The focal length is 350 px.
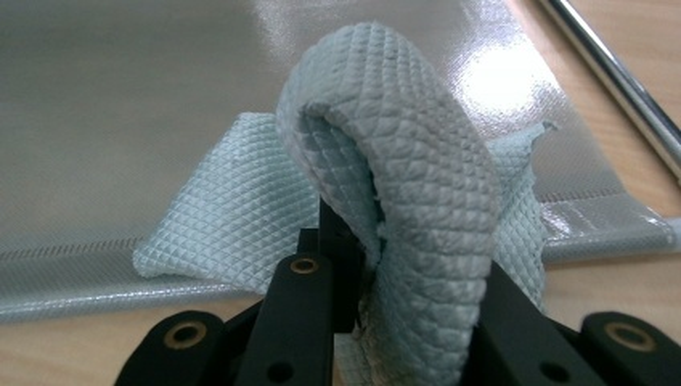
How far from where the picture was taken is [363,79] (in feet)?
0.218

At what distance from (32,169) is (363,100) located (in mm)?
157

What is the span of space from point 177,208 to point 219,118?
6.9 centimetres

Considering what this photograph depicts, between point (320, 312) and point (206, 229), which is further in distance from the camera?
point (206, 229)

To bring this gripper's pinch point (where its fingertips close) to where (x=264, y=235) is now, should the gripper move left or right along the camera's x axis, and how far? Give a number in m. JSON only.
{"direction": "left", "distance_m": 0.030}

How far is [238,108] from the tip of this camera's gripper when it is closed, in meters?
0.087

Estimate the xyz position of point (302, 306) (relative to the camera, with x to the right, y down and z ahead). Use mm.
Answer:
(-7, 20, 62)

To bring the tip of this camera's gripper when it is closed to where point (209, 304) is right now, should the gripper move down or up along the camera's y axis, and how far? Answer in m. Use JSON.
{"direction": "down", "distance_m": 0.024}

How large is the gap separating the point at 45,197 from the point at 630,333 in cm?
18.6

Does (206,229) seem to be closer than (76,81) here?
Yes

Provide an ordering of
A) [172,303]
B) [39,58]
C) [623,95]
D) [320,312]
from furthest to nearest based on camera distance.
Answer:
[39,58], [623,95], [172,303], [320,312]

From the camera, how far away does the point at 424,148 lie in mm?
62

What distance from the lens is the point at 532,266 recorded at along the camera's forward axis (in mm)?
93

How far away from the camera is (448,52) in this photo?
0.181 m

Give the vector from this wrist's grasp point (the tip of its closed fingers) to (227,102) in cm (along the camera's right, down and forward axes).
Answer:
(-6.2, -4.9, 5.2)

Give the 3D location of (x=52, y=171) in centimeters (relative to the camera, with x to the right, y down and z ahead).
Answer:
(-12.1, -0.9, 14.5)

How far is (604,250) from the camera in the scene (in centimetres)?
11.9

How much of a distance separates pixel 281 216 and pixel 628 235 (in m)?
0.120

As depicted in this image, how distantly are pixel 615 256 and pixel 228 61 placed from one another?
0.187 metres

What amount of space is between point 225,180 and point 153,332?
54 millimetres

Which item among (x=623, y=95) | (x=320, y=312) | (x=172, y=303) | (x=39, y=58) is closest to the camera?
(x=320, y=312)

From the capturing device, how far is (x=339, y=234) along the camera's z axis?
0.263 ft

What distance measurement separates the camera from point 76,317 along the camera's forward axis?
0.367 feet

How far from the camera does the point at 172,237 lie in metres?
0.096

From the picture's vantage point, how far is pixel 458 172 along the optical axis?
2.50 inches

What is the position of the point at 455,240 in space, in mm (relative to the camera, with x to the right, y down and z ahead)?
(20, 8, 61)

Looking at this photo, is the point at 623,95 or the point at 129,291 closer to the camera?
the point at 129,291
